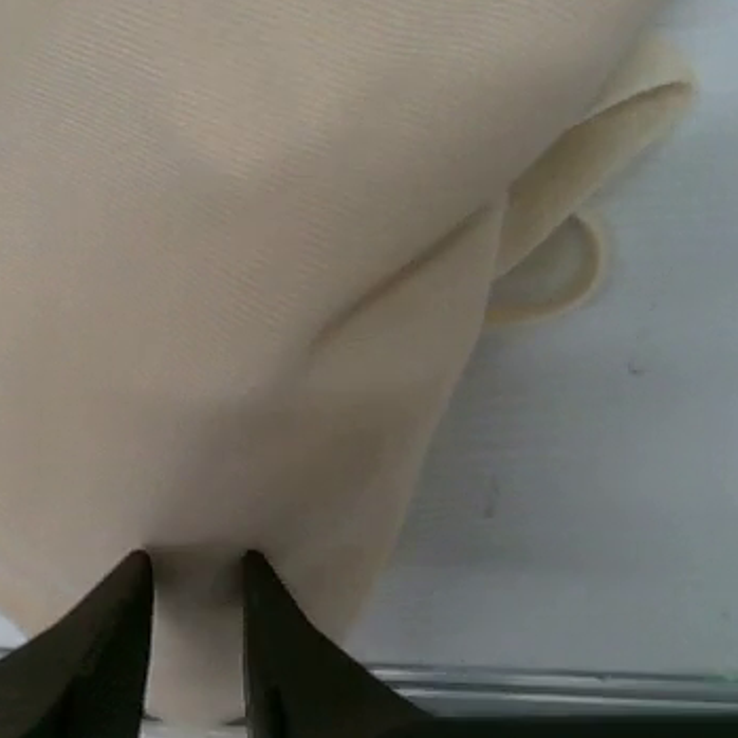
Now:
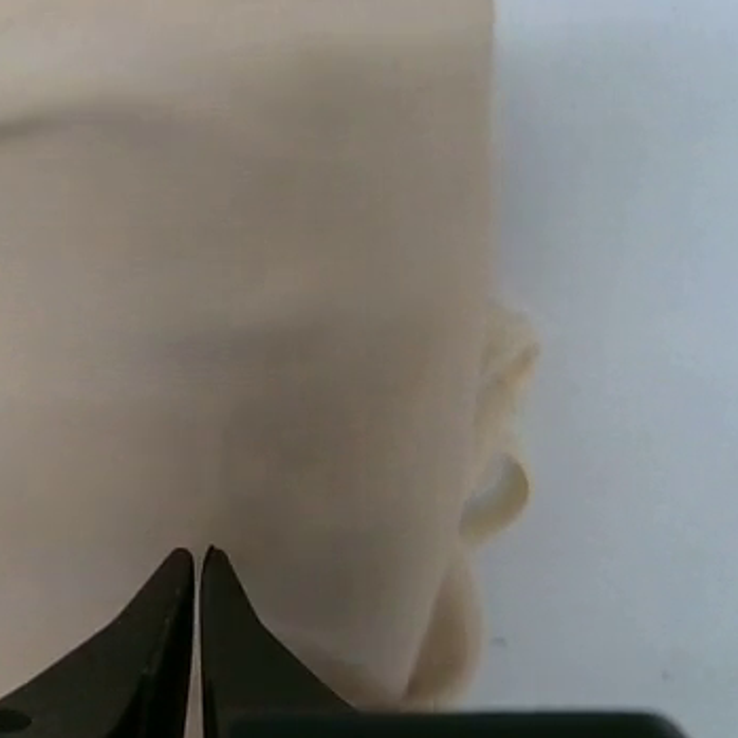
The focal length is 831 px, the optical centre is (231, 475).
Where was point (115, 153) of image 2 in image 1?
out of view
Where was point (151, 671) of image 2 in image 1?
on the gripper
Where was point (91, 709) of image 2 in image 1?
on the gripper
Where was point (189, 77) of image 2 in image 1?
out of view
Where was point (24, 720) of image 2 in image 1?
on the gripper
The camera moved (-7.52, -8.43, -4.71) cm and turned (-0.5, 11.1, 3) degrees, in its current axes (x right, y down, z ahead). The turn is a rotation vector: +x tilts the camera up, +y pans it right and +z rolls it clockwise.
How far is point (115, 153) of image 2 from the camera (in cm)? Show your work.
Same point in image 1: out of view, so can't triangulate
Depth ≈ 15.5 cm
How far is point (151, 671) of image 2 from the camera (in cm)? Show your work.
Same point in image 1: it moves with the camera, so can't triangulate
Depth ≈ 9.1 cm
